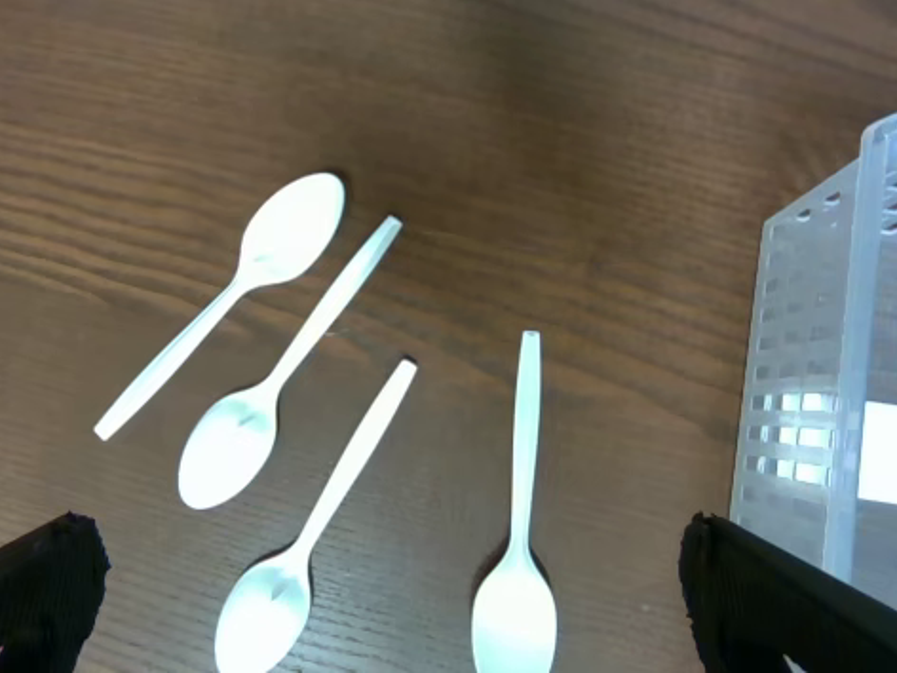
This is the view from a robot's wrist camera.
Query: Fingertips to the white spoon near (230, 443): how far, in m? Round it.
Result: The white spoon near (230, 443) is 0.21 meters away.
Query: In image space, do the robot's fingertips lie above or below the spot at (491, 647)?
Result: In the image, the robot's fingertips are above the spot at (491, 647).
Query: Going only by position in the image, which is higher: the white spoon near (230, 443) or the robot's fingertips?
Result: In the image, the white spoon near (230, 443) appears higher than the robot's fingertips.
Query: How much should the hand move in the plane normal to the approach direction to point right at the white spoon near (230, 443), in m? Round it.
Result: Go 0.07 meters to the left and 0.10 meters down.
